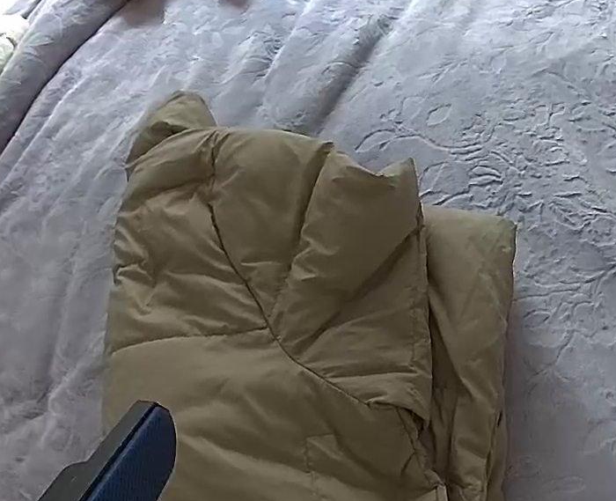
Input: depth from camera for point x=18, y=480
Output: 45.3cm
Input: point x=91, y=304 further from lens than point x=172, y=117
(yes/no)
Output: Yes
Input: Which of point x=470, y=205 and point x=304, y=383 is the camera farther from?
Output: Point x=470, y=205
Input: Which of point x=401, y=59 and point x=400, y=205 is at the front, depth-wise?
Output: Point x=400, y=205
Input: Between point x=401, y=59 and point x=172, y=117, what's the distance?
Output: 27.5cm
